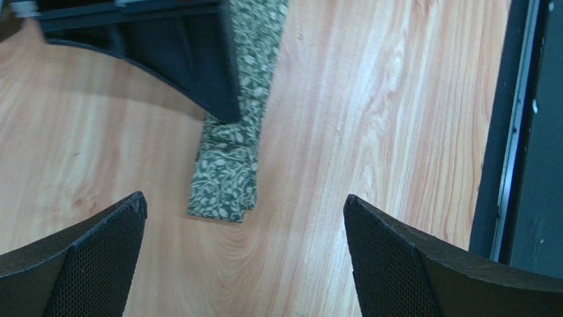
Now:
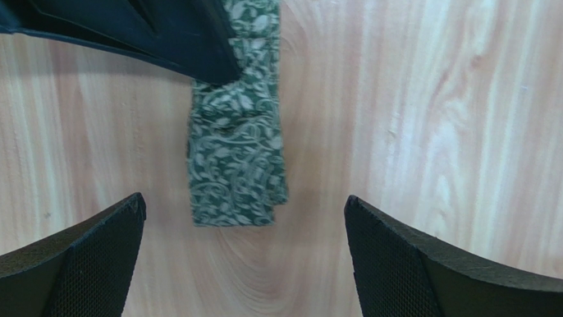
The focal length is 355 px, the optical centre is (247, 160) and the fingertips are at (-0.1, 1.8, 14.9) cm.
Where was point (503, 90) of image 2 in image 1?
[405, 115]
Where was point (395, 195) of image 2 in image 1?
[336, 174]
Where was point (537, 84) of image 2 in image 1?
[424, 115]
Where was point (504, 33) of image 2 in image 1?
[406, 81]
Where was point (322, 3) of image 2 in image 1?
[303, 43]
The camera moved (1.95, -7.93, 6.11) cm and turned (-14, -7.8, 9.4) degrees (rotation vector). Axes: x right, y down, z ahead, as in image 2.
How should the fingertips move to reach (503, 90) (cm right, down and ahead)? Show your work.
Match in image 1: (405, 115)
Lens distortion: small
With the camera's turn undone = (405, 115) rotated by (14, 7.8, -9.4) degrees = (463, -20)
Disparity in y = -20 - 90 = -110 px
Pixels from centre = -20 - 160 = -180 px
Depth = (focal length * move down - pixels from centre * move ahead) / disparity = (355 * (-7.93) - (-180) * 6.11) / (-110) = (-2815.15 - (-1099.8)) / (-110) = -1715.35 / (-110) = 15.6 cm
Right of the camera ~ 11.4 cm
Down from the camera ~ -3.1 cm
From the fingertips = (right, down, depth) - fingertips = (11.4, -3.1, 15.6) - (-0.1, 1.8, 14.9) = (11.5, -4.9, 0.7) cm
Between the fingers? no
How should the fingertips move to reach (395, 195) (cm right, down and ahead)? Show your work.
Match in image 1: (336, 174)
Lens distortion: small
With the camera's turn undone = (336, 174) rotated by (14, 7.8, -9.4) degrees = (386, 65)
Disparity in y = 65 - 195 = -130 px
Pixels from centre = 65 - 160 = -95 px
Depth = (focal length * move down - pixels from centre * move ahead) / disparity = (355 * (-7.93) - (-95) * 6.11) / (-130) = (-2815.15 - (-580.45)) / (-130) = -2234.7 / (-130) = 17.2 cm
Right of the camera = (x - centre x) * depth / focal length = (395 - 247) * 17.2 / 355 = 7.2 cm
Down from the camera = (y - centre y) * depth / focal length = (195 - 160) * 17.2 / 355 = 1.7 cm
From the fingertips = (right, down, depth) - fingertips = (7.2, 1.7, 17.2) - (-0.1, 1.8, 14.9) = (7.3, -0.1, 2.3) cm
Between the fingers? no
